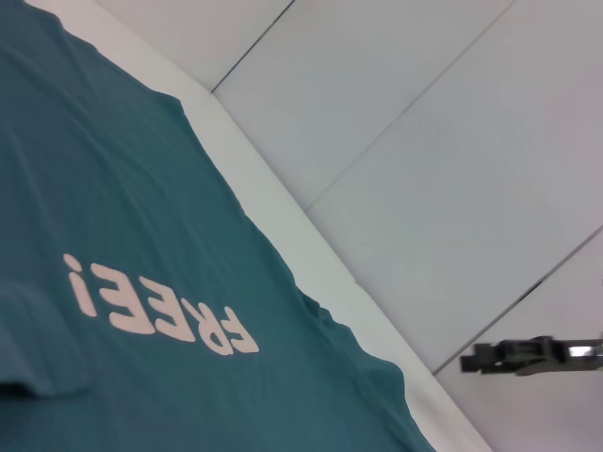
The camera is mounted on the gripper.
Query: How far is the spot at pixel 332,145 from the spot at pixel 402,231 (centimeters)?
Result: 22.1
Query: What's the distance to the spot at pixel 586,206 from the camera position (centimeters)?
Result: 82.8
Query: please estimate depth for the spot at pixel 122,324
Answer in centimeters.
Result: 32.9
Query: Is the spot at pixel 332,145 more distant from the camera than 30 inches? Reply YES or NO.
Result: YES
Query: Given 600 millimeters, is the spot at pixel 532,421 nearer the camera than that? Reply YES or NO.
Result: NO
